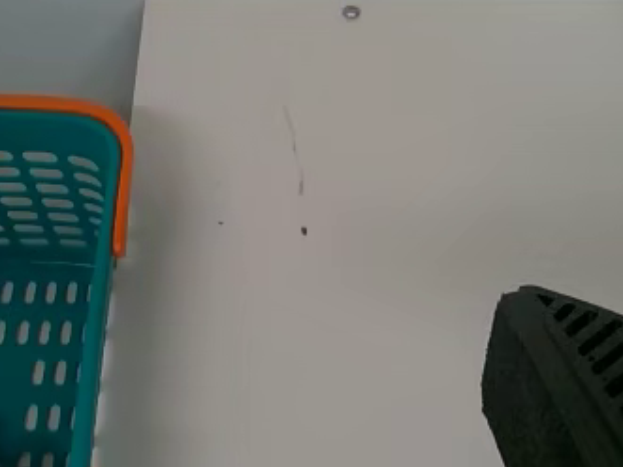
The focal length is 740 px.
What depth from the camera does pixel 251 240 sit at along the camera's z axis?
0.504m

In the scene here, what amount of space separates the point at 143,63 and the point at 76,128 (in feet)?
0.342

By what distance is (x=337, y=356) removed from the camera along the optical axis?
1.530ft

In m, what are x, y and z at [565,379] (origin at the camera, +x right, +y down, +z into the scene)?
(0.032, 0.018, 0.094)

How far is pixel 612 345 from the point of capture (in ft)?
0.319

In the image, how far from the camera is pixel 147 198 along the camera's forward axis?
0.517 meters

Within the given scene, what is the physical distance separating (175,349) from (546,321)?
0.384m

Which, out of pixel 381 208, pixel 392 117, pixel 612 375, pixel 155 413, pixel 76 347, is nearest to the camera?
pixel 612 375

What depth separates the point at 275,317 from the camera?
1.565 feet

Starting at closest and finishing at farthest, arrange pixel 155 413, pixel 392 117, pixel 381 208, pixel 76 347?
1. pixel 155 413
2. pixel 381 208
3. pixel 392 117
4. pixel 76 347

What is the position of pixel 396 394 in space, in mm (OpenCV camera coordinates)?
(52, 100, 457)

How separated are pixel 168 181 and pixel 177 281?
0.079 meters

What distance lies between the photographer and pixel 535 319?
0.345 ft

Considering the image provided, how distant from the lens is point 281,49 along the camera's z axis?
1.923 feet

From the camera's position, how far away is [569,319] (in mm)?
103

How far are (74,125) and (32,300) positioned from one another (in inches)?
7.93

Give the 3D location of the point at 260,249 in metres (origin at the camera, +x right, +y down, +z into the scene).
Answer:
(-0.035, 0.011, 0.500)

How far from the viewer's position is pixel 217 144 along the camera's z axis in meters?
0.541

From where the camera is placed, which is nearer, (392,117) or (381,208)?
(381,208)

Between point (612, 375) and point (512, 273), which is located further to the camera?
point (512, 273)

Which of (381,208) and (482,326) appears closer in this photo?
(482,326)

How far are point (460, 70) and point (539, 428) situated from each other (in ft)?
1.699

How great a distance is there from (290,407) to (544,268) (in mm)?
197
